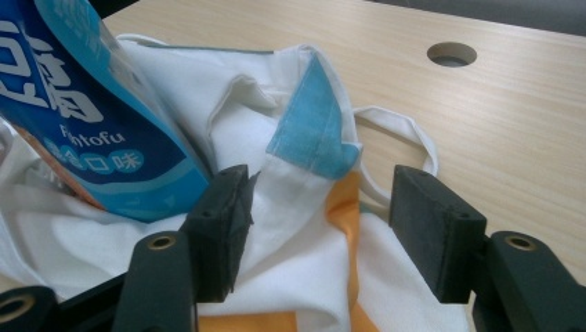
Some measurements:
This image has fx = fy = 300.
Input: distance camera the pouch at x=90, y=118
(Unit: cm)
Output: 12.6 centimetres
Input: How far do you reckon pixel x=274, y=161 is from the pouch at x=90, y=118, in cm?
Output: 8.0 centimetres
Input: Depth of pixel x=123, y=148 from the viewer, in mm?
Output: 140 millimetres
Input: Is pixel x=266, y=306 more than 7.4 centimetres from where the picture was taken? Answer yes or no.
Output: yes
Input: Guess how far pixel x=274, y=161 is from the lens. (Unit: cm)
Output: 14.2 centimetres
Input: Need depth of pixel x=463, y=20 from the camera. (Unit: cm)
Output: 36.6 centimetres
